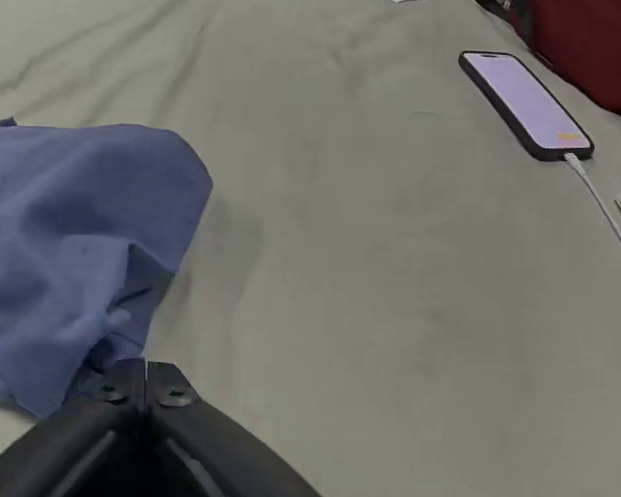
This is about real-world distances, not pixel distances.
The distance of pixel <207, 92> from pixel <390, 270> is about 7.7 in.
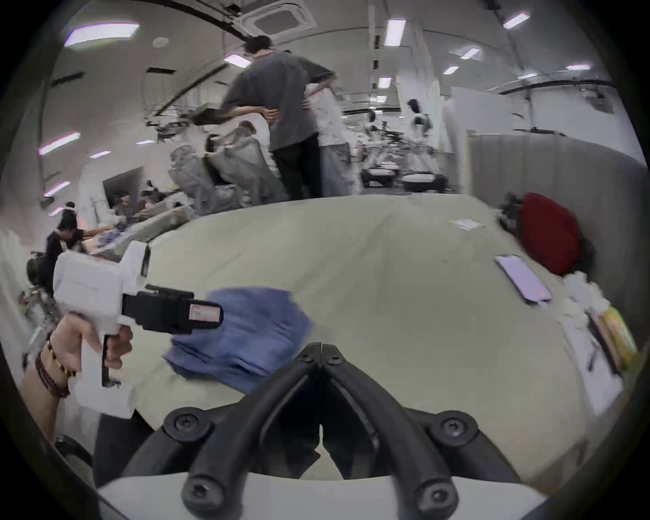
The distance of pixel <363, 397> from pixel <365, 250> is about 17.3 in.
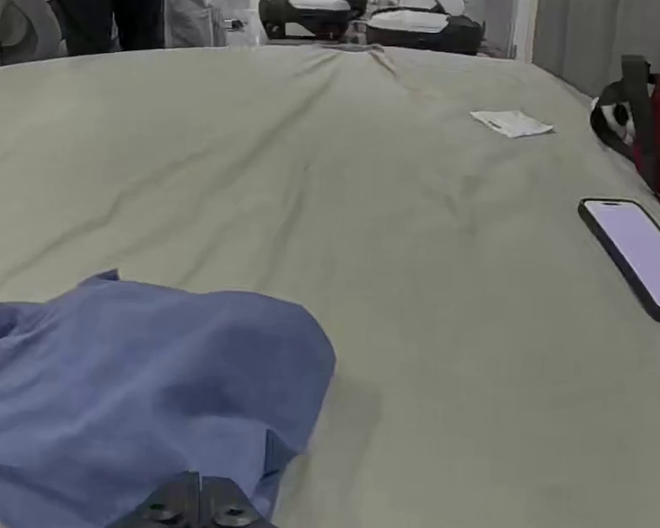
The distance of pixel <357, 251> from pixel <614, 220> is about 10.3 in.
